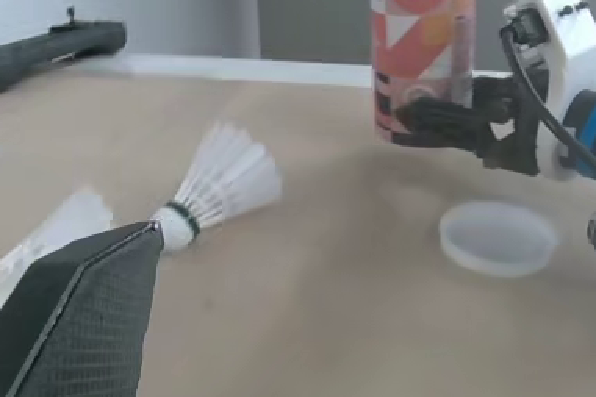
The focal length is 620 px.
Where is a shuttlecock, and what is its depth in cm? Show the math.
Location: (233, 177)
Edges: (166, 203), (267, 152)
Size in pixels = √((267 − 166)² + (203 − 152)²) = 113 px
Physical size ≈ 7.1 cm
Depth = focal length × physical size / size in pixels = 620 × 7.1 / 113 = 39.0 cm
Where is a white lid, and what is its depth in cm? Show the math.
Location: (501, 239)
Edges: (441, 239), (557, 239)
Size in pixels = 557 − 441 = 116 px
Physical size ≈ 7.1 cm
Depth = focal length × physical size / size in pixels = 620 × 7.1 / 116 = 37.9 cm
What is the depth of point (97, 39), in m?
0.76
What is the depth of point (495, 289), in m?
0.33
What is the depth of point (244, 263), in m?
0.35
